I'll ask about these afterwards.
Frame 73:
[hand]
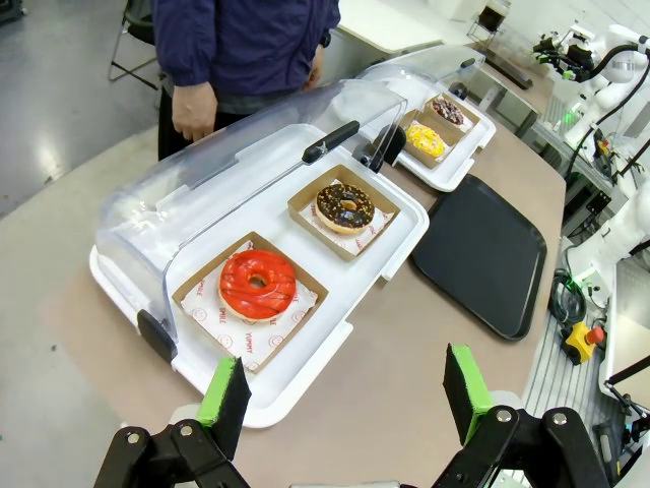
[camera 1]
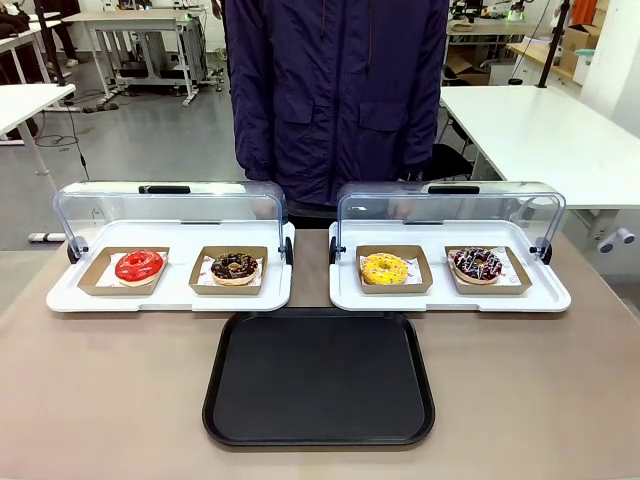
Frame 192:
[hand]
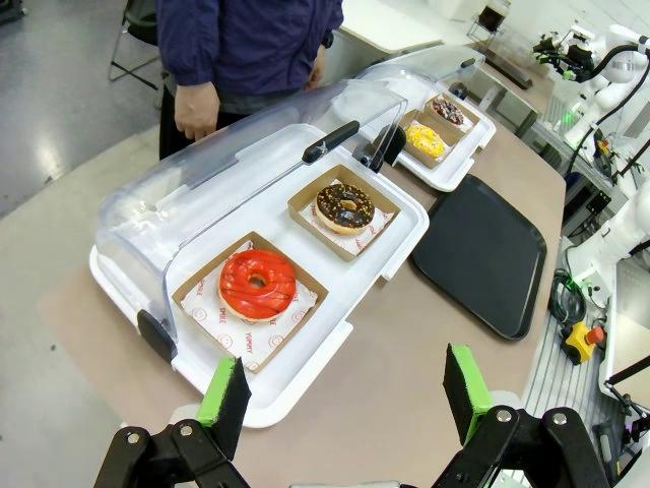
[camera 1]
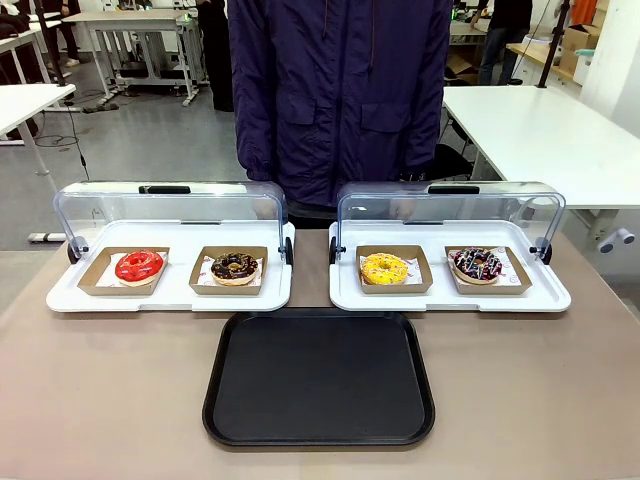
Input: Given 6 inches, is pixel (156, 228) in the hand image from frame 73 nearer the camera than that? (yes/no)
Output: no
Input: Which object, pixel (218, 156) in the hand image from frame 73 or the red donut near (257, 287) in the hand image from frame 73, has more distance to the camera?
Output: the red donut near (257, 287) in the hand image from frame 73
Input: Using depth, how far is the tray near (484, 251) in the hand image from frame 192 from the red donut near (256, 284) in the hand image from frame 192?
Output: They're about 17.4 inches apart.
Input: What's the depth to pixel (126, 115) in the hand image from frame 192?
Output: About 66.5 inches.
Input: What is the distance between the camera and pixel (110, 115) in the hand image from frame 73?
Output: I'd say 65.1 inches.
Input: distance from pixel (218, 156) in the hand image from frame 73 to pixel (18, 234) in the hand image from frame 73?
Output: It comes to 58.6 inches.
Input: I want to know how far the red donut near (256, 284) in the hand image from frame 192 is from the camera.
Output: Roughly 17.4 inches from the viewpoint.
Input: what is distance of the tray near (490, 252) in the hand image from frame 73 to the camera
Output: Its depth is about 25.8 inches.
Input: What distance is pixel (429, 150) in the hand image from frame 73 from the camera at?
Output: Around 28.5 inches.
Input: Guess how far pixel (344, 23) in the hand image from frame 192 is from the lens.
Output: Close to 44.4 inches.
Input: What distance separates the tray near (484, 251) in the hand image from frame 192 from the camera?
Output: Roughly 25.7 inches from the viewpoint.
